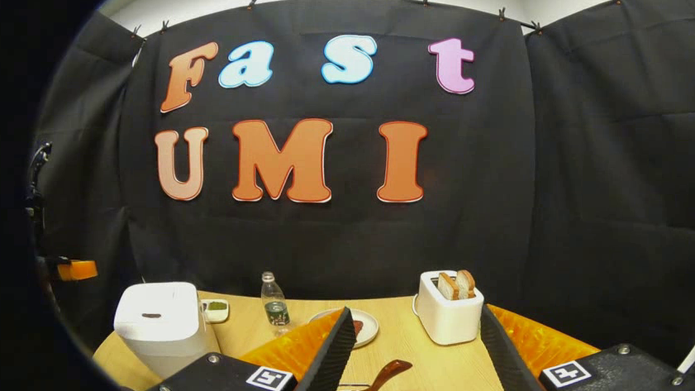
Prompt: If I drew a straight line from the spot at pixel (x=244, y=204) to the spot at pixel (x=402, y=30), how long would it be in millimeters? Return JSON.
Response: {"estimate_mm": 941}

Prompt: Can you tell how far the spot at pixel (x=244, y=204) is from the camera in millimeters? Return JSON.
Response: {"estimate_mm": 910}

Prompt: Say the depth of the spot at pixel (x=556, y=181). Measure in millimeters. Return JSON.
Response: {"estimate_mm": 739}

Prompt: From the camera, how far is the spot at pixel (x=341, y=227) in millimeters? Return JSON.
Response: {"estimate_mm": 914}

Prompt: Measure the straight-line distance from the spot at pixel (x=459, y=259) to the spot at pixel (x=302, y=251). Measure in millimeters. Return JSON.
Response: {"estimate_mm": 589}

Prompt: how far is the spot at pixel (x=341, y=227) from the spot at pixel (x=556, y=181) in real life
Measure in millimeters. Return JSON.
Response: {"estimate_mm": 807}

Prompt: is the spot at pixel (x=459, y=259) further away than 400 mm from cam
Return JSON.
Response: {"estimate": true}

